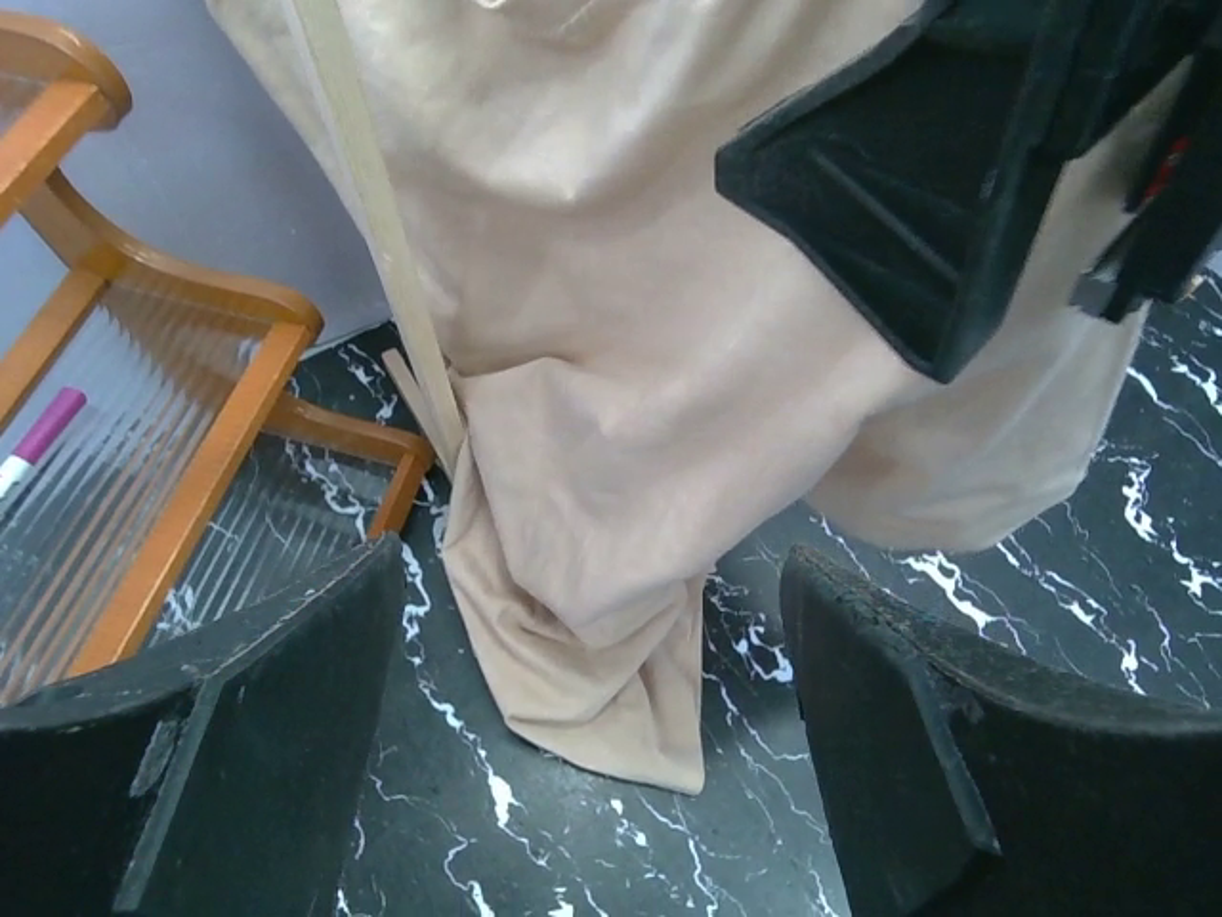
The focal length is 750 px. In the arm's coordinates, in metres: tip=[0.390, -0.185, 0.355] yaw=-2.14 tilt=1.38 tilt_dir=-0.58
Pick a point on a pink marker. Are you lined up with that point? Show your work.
Pink marker: at (58, 415)
Where the gripper would land if lowered straight down: (573, 770)
Offset right in the picture ≈ -0.262 m
Offset up in the picture ≈ 0.142 m
Picture right, in the arm's axes = (cos(yaw), sin(yaw)) = (cos(-2.14), sin(-2.14)) = (-0.539, -0.842)
Picture up, in the arm's axes = (-sin(yaw), cos(yaw)) = (0.842, -0.539)
Move = offset right · picture right + offset up · picture up = -0.262 · (-0.539, -0.842) + 0.142 · (0.842, -0.539) = (0.261, 0.144) m
Goal = tip + move = (0.390, -0.185) + (0.261, 0.144) = (0.651, -0.041) m
Length of the move = √(0.261² + 0.144²) = 0.298 m
Lined up (within 0.02 m)? 0.298 ≥ 0.02, so no
